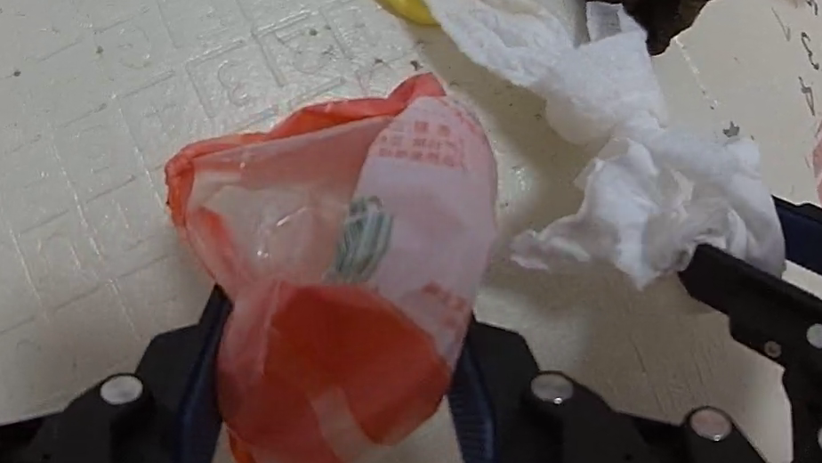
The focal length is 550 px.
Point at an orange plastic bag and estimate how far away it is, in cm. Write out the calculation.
Pixel: (342, 225)
Endpoints: (226, 323), (490, 248)
Size in pixels = sqrt((490 - 226)^2 + (323 - 248)^2) = 274 px
Physical size ≈ 4.6 cm
Distance from the camera = focal length * physical size / size in pixels = 550 * 4.6 / 274 = 9.2 cm
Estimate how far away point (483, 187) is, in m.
0.09
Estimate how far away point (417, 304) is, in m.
0.08
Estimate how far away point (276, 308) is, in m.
0.08
